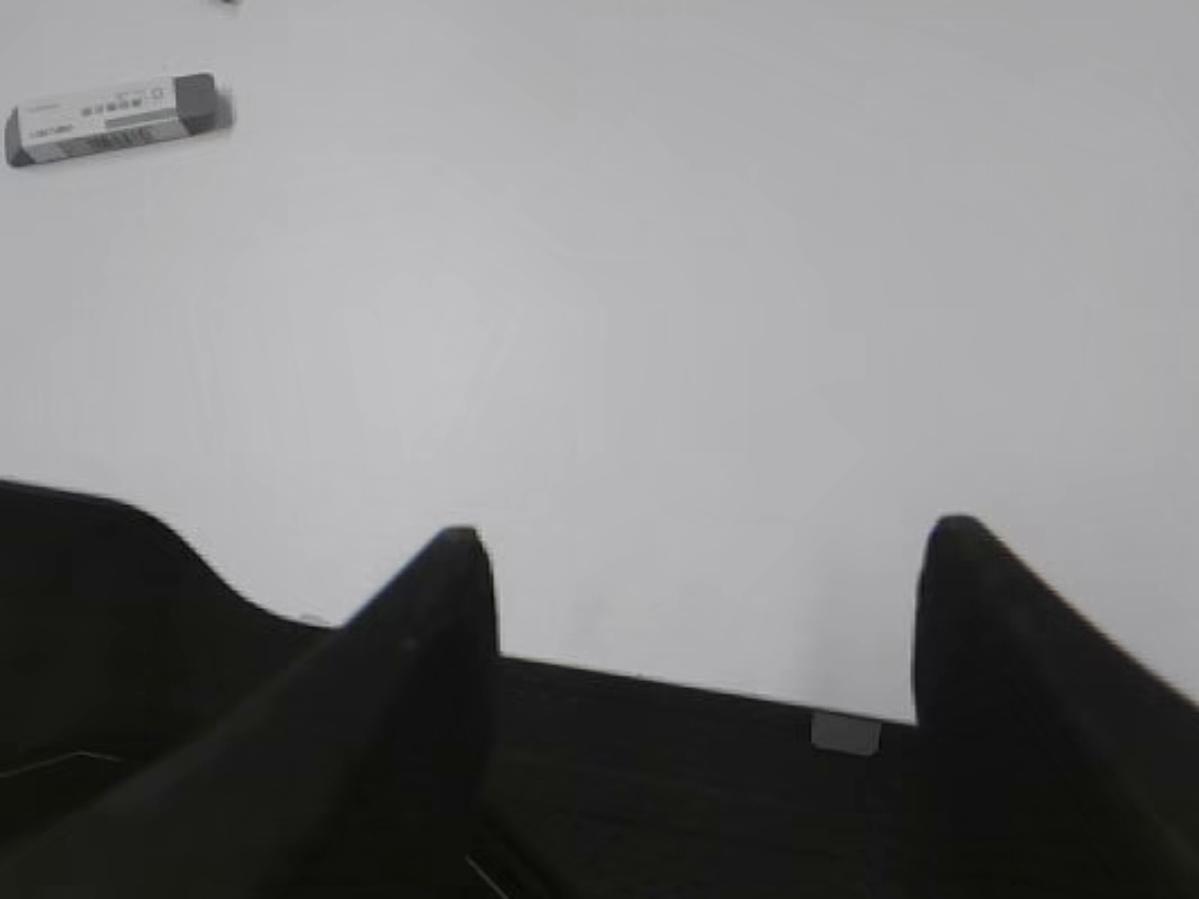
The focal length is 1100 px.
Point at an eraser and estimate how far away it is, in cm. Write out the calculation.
Location: (158, 111)
Endpoints: (105, 87), (116, 150)
Apparent size = √((116 - 105)² + (150 - 87)²) = 64 px
Real size ≈ 1.9 cm
Distance from the camera = focal length · real size / apparent size = 1100 · 1.9 / 64 = 32.7 cm
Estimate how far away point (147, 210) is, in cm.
33.3
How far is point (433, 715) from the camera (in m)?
0.10
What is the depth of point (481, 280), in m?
0.33
